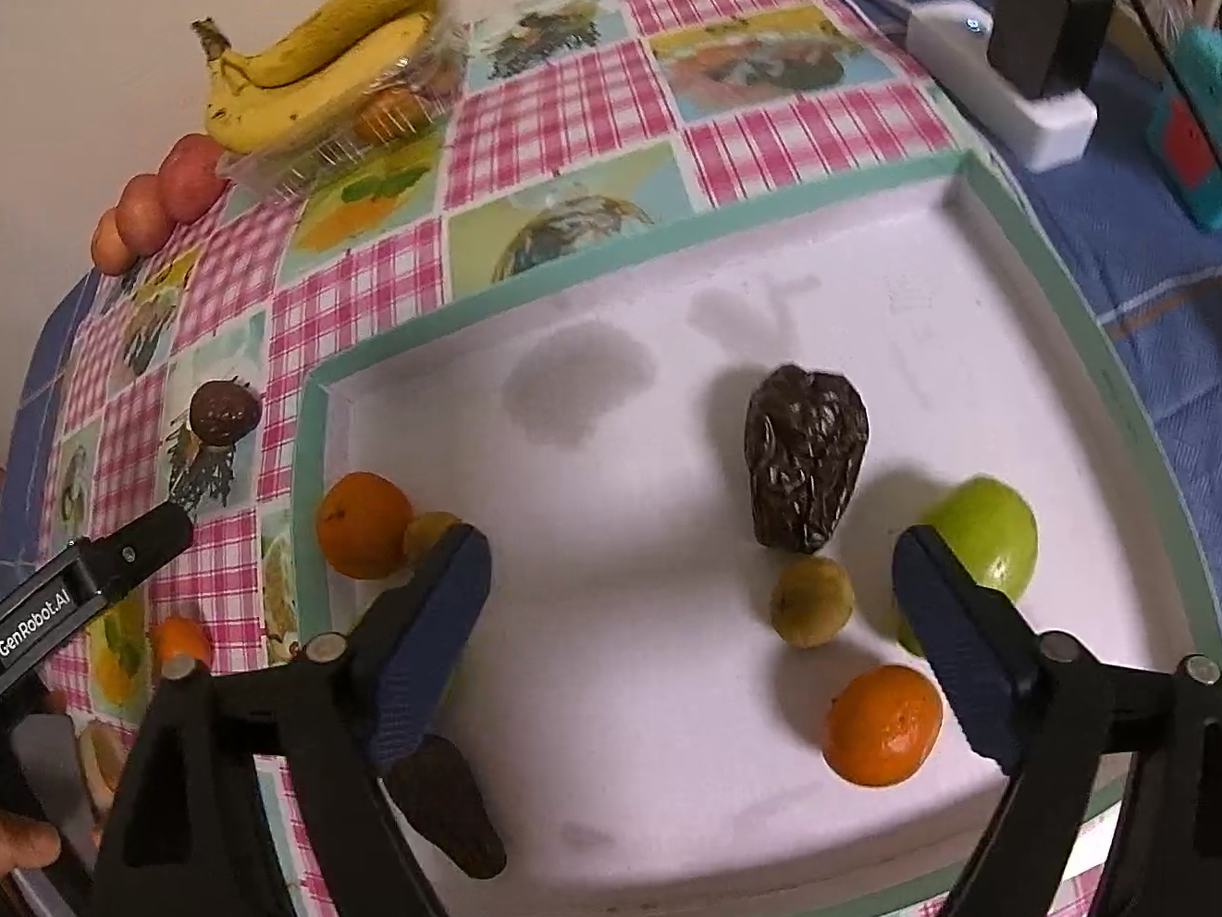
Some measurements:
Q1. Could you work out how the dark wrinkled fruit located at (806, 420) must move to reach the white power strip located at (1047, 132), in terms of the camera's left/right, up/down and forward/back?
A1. Right 13.1 centimeters, up 12.3 centimeters, forward 5.0 centimeters.

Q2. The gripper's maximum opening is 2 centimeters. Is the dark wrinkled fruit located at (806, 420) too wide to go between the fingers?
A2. Yes.

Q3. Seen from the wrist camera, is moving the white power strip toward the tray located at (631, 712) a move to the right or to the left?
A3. Left.

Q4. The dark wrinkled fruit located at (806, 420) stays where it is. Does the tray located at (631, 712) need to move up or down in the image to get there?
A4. Up.

